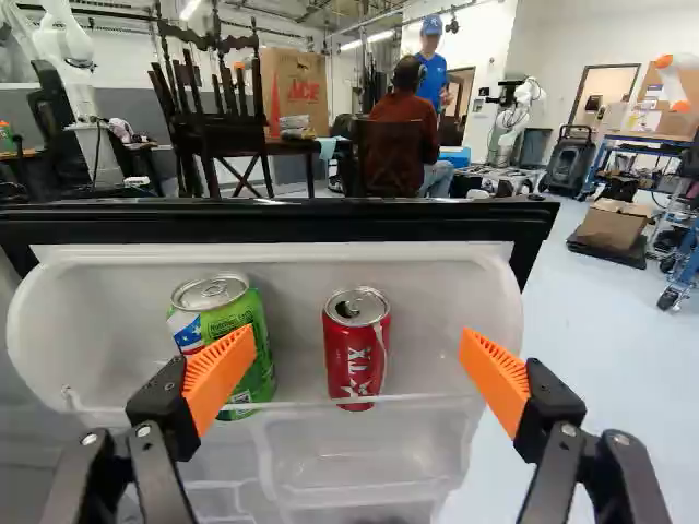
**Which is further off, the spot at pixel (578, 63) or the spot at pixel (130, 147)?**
The spot at pixel (578, 63)

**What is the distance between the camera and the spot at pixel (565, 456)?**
~0.3 ft

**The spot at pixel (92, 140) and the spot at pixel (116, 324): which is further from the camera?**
The spot at pixel (92, 140)

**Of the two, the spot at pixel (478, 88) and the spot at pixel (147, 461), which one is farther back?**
The spot at pixel (478, 88)

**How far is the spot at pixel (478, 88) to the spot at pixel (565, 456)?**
~26.2 ft

